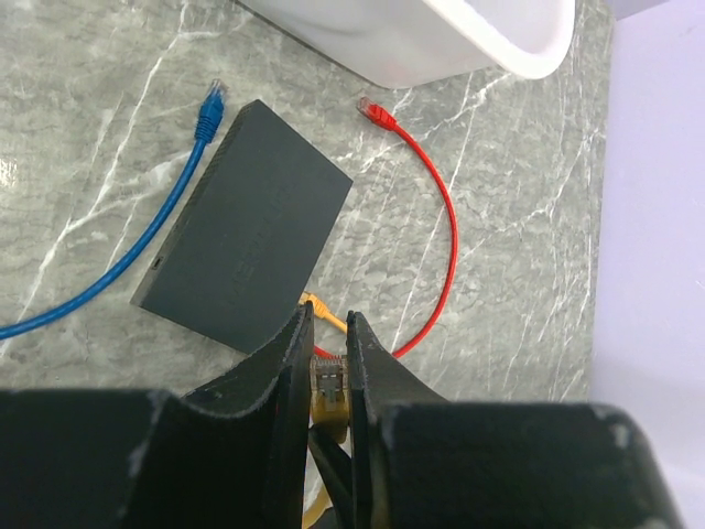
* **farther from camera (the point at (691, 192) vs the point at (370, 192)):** The point at (691, 192)
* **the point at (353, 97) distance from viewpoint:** 0.380 metres
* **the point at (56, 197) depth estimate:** 0.245 metres
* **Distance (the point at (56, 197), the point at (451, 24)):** 0.246 metres
